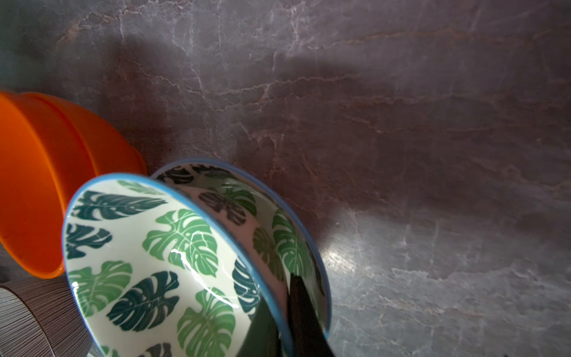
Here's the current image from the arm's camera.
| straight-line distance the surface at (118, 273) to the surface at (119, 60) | 16 cm |
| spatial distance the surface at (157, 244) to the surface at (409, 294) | 17 cm |
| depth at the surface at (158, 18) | 15 cm |
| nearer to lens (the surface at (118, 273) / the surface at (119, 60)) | The surface at (118, 273) |
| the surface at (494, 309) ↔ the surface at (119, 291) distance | 22 cm |
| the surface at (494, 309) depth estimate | 12 cm |
